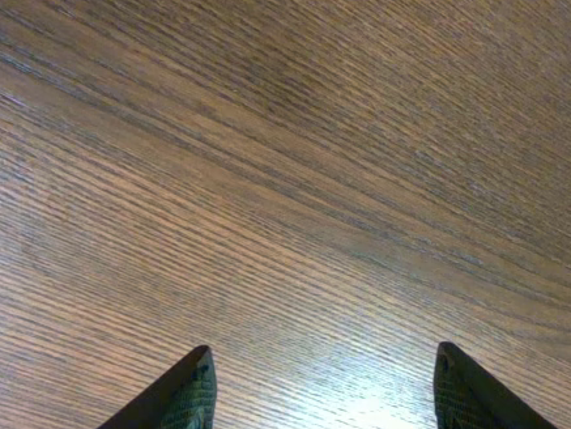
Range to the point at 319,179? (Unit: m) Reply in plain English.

The point at 319,179 appears at a camera distance of 0.142 meters.

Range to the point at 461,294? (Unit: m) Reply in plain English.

The point at 461,294 appears at a camera distance of 0.157 meters.

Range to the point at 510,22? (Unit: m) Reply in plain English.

The point at 510,22 appears at a camera distance of 0.137 meters.

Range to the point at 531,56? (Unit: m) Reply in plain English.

The point at 531,56 appears at a camera distance of 0.140 meters.

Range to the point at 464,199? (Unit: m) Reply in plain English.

The point at 464,199 appears at a camera distance of 0.149 meters.

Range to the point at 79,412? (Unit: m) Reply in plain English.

The point at 79,412 appears at a camera distance of 0.150 meters.

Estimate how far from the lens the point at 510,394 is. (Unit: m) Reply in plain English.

As far as I can tell, the point at 510,394 is 0.066 meters from the camera.

